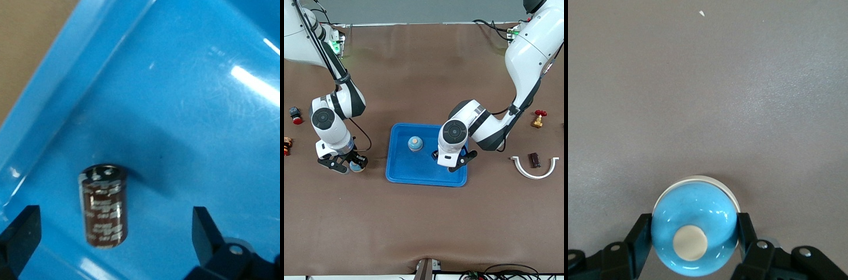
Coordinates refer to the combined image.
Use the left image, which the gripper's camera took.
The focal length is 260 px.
Set the gripper width for the dark brown electrolytic capacitor at (105, 208): how wide is it in cm? No need to be exact.
3

What length does the dark brown electrolytic capacitor at (105, 208) have in cm? No need to be exact.
5

